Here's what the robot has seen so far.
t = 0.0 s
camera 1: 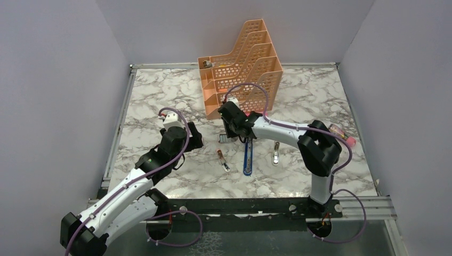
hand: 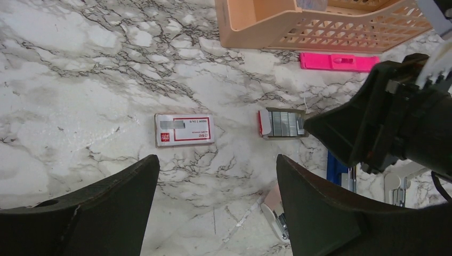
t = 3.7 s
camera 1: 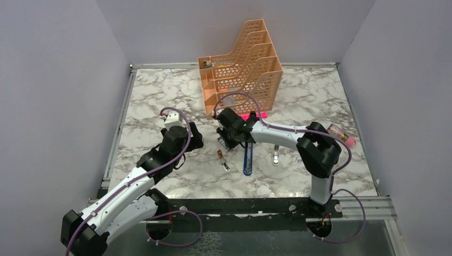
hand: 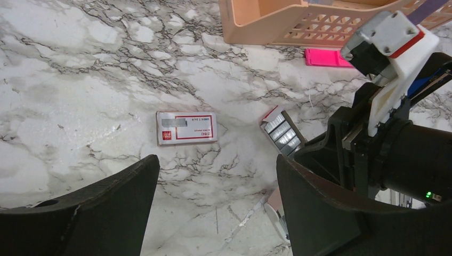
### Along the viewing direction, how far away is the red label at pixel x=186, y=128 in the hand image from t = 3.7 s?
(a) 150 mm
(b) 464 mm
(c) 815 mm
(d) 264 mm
(d) 264 mm

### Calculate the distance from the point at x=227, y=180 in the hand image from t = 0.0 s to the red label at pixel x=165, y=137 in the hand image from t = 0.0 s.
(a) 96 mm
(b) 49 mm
(a) 96 mm

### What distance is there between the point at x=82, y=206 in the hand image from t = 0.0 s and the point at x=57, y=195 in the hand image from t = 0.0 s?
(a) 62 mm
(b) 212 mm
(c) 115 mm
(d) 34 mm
(b) 212 mm

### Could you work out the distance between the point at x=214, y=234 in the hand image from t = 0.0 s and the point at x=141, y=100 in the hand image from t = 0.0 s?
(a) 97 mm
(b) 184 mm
(b) 184 mm

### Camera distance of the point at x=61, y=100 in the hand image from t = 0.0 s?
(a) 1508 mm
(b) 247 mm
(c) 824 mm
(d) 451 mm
(b) 247 mm

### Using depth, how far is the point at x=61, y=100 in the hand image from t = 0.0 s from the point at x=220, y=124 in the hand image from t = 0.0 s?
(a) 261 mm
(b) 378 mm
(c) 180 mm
(c) 180 mm

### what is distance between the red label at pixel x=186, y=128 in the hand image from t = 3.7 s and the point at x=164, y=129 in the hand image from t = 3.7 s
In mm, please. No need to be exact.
25 mm

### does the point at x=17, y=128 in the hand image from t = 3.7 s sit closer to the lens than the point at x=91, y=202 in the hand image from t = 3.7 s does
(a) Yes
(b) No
(b) No

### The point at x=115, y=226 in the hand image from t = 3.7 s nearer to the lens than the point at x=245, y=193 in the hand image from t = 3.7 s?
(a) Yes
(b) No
(a) Yes

